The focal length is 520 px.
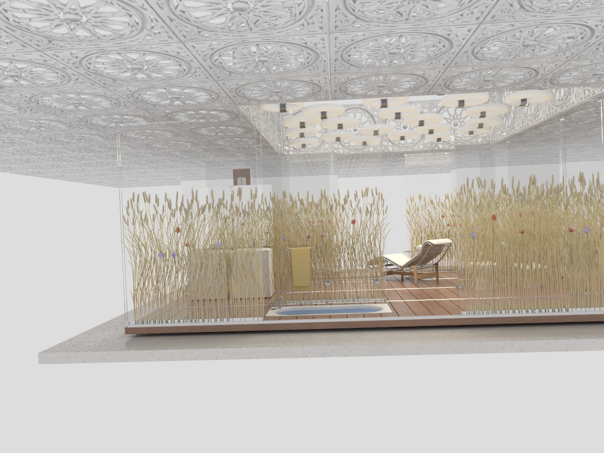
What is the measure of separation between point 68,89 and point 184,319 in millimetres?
3066

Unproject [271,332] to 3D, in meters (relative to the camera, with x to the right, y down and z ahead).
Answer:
(-0.39, 1.37, 6.75)

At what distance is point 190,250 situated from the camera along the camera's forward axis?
6.72 meters

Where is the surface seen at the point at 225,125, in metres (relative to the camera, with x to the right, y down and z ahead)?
(-0.98, -1.29, 6.67)

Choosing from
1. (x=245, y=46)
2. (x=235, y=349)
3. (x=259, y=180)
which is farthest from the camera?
(x=259, y=180)

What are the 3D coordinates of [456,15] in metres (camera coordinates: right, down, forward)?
(1.18, -1.61, 3.97)

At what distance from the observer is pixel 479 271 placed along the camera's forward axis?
21.4ft

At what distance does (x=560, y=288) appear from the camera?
21.2 feet

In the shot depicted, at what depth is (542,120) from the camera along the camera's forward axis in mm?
6429

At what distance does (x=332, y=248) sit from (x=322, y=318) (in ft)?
4.67

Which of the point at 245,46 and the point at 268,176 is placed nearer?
the point at 245,46

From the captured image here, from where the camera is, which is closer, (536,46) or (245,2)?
(245,2)

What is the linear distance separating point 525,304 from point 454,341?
1222mm

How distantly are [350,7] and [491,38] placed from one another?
153 centimetres

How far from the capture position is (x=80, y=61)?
4.72 meters

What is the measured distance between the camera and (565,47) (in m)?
4.88

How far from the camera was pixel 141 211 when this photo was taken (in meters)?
6.75

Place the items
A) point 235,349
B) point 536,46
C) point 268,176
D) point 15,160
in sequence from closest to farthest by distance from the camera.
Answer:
1. point 536,46
2. point 235,349
3. point 268,176
4. point 15,160

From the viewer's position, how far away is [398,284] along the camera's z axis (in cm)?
975

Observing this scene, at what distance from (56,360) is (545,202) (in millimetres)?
6184

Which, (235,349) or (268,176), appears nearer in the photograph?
(235,349)

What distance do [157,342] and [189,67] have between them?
3372 mm

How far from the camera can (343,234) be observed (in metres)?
7.85
